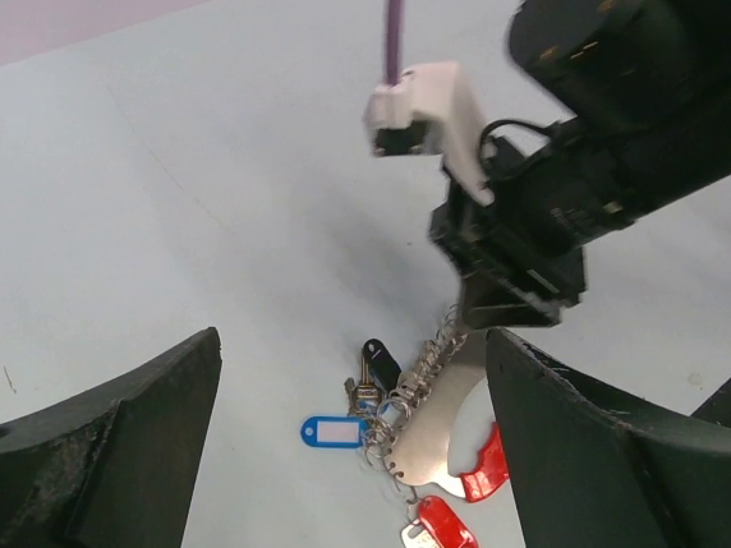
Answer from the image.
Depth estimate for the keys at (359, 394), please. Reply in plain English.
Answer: Its depth is about 36.7cm.
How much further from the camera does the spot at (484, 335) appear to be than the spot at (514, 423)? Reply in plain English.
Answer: 27.0cm farther.
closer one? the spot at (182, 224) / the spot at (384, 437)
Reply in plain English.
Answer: The spot at (384, 437), I think.
